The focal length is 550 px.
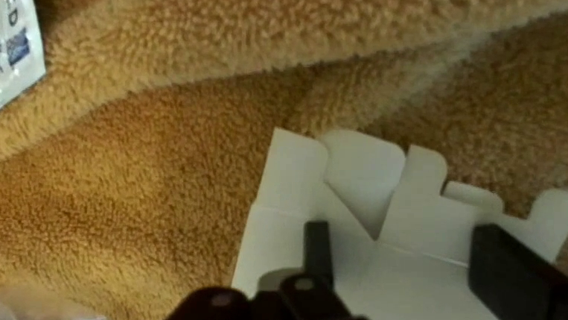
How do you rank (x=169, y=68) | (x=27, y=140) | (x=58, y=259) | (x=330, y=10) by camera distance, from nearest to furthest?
(x=330, y=10)
(x=169, y=68)
(x=27, y=140)
(x=58, y=259)

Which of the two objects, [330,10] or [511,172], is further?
[511,172]

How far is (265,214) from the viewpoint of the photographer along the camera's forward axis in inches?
6.41

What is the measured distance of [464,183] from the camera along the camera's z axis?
0.157m

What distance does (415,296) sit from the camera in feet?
0.525

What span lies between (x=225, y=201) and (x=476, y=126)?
8.5cm

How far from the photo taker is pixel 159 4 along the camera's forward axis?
14.5 cm

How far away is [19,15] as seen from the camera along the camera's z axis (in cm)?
16.1

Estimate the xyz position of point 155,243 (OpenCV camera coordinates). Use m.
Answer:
(-0.046, 0.030, 0.198)

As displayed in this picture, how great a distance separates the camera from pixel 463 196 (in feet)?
0.516

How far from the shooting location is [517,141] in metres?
0.154

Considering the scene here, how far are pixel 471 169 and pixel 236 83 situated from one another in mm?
77

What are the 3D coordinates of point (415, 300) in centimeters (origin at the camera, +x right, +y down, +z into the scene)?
(3.9, 4.2, 16.0)

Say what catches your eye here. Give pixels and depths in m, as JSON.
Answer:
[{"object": "cardboard", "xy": [423, 306], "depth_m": 0.160}]

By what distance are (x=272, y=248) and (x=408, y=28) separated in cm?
7.5

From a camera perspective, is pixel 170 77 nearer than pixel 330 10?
No

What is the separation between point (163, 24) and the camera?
0.474 ft

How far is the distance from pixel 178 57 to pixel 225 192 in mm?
55
